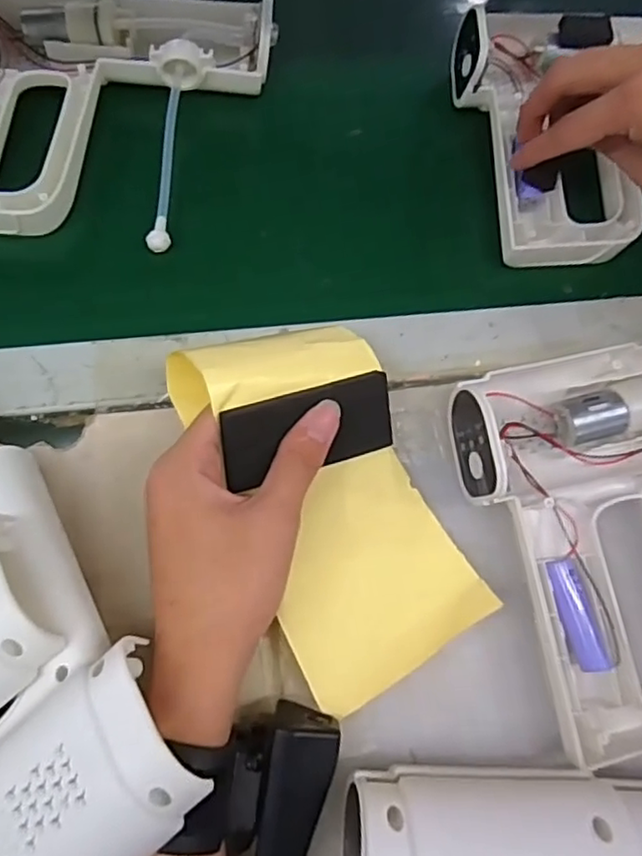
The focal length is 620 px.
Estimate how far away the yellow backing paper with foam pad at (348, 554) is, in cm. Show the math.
Edges: (230, 341), (401, 681)
Actual size ≈ 18.8 cm
Apparent size = sqrt((401 - 230)^2 + (681 - 341)^2) = 381 px
Depth = focal length * actual size / apparent size = 620 * 18.8 / 381 = 30.6 cm
